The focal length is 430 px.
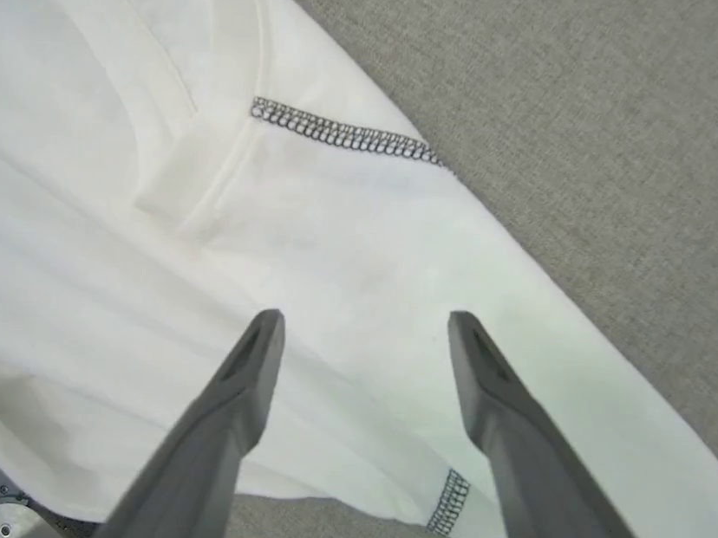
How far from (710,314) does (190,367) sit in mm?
176

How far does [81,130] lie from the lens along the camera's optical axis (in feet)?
0.487

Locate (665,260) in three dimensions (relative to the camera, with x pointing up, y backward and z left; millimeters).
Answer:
(3, -138, -101)

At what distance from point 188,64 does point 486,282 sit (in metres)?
0.123

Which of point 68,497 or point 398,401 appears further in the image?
point 68,497

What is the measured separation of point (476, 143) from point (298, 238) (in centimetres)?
6.7

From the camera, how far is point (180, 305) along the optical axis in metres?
0.147

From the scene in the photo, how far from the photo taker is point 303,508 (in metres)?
0.148

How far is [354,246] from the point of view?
0.137 m

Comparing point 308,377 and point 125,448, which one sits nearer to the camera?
point 308,377

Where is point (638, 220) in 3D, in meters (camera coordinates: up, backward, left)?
(0.016, -0.139, -0.093)

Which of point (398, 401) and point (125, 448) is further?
point (125, 448)

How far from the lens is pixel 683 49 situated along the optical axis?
14.4cm

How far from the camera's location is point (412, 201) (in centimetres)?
13.6

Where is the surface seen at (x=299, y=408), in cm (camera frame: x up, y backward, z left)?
(-4.7, -14.4, 2.0)

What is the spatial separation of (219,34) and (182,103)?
0.085ft

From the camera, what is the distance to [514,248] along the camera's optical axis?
13.5 centimetres

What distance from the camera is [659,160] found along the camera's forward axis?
14.0cm

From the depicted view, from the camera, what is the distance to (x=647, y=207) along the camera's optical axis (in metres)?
0.139

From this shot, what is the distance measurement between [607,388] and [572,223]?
54 millimetres

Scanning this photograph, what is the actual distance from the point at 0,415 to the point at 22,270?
6.0 centimetres
